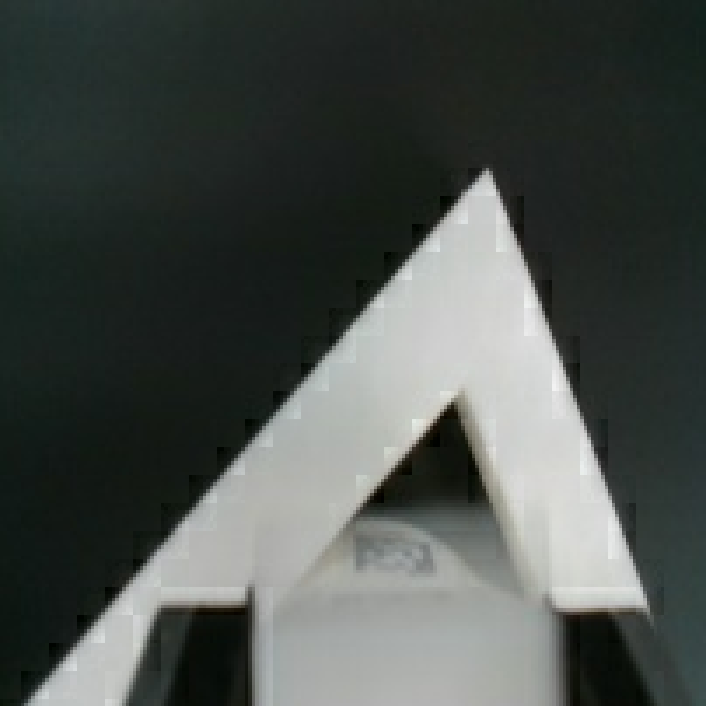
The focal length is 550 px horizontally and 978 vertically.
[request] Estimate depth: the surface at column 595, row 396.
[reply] 157 mm
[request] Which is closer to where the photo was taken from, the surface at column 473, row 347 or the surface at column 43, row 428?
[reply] the surface at column 473, row 347
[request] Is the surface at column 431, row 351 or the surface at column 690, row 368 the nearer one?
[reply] the surface at column 431, row 351
